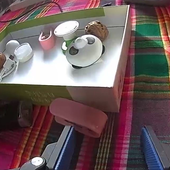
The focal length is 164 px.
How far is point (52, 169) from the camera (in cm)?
7.1
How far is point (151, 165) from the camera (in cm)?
8.5
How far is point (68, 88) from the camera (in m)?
0.12
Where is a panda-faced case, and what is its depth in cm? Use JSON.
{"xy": [84, 52], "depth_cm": 18.0}
